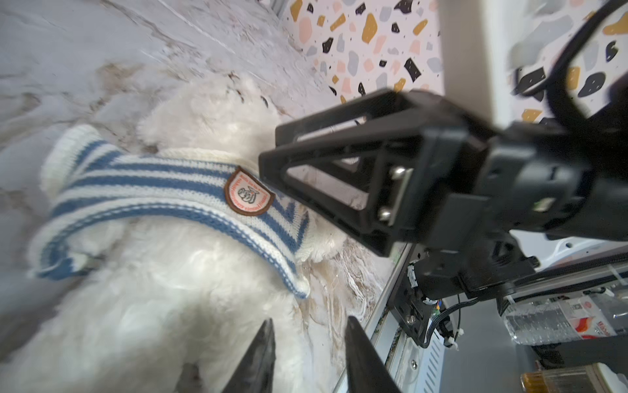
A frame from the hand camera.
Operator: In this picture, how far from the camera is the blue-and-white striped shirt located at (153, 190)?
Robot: 121 mm
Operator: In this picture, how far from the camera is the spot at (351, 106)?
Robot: 136 mm
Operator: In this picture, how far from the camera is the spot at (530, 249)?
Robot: 262 mm
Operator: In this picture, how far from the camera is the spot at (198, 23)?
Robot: 379 mm
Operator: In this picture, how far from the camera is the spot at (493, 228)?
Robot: 113 mm
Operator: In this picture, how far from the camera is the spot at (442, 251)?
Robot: 101 mm
